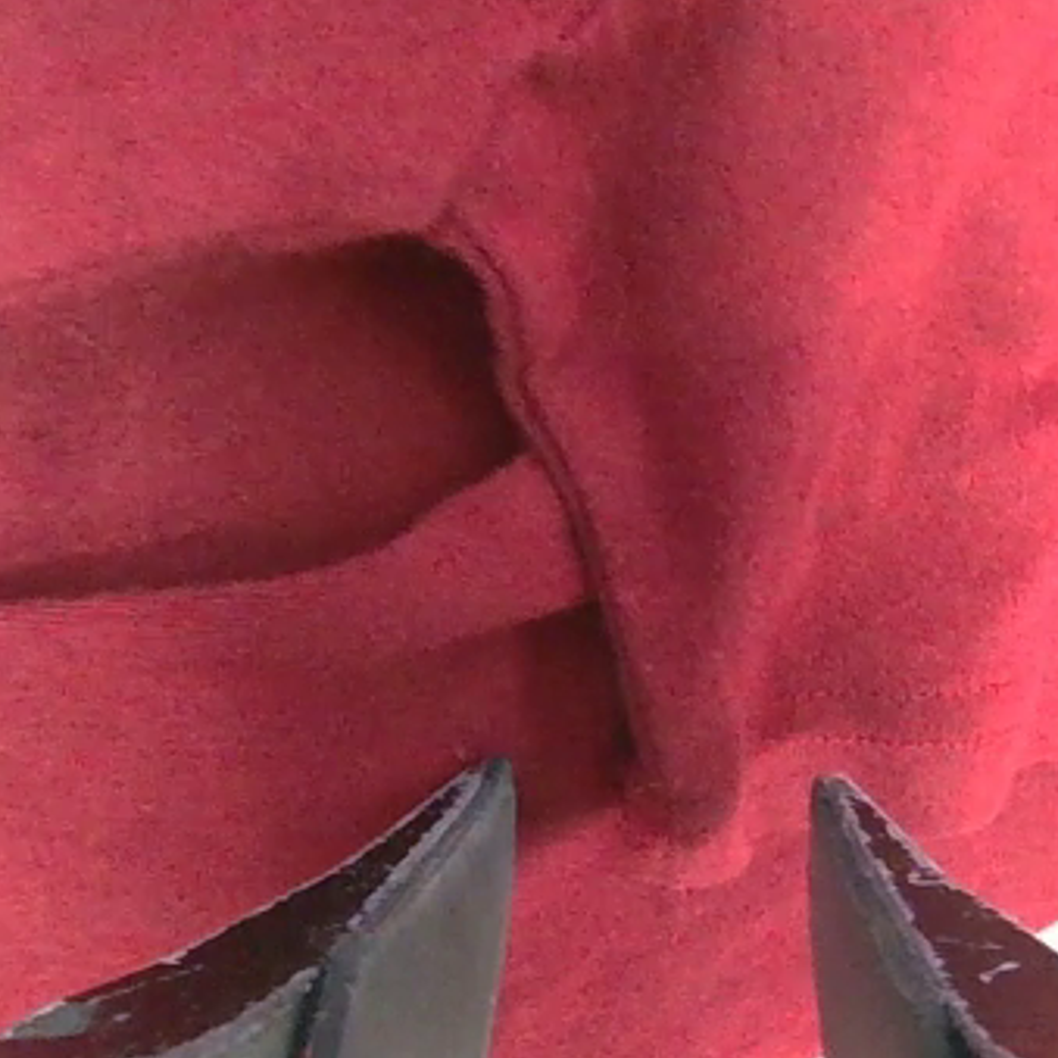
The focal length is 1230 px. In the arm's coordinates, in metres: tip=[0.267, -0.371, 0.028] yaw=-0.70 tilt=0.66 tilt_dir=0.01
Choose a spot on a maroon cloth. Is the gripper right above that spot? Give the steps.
Maroon cloth: at (694, 357)
Spot straight below the gripper: (658, 799)
Gap right in the image: about 0.003 m
Gap up in the image: about 0.054 m
Image right, in the arm's axes = (cos(yaw), sin(yaw)) = (cos(-0.70), sin(-0.70)) = (0.765, -0.644)
Image up, in the arm's axes = (-sin(yaw), cos(yaw)) = (0.644, 0.765)
Move = gap right * image right + gap up * image up = 0.003 * (0.765, -0.644) + 0.054 * (0.644, 0.765) = (0.037, 0.039) m
Target = tip + move = (0.267, -0.371) + (0.037, 0.039) = (0.304, -0.332) m
Length of the move = sqrt(0.037^2 + 0.039^2) = 0.054 m
Lined up (within 0.02 m)? 0.054 >= 0.02, so no
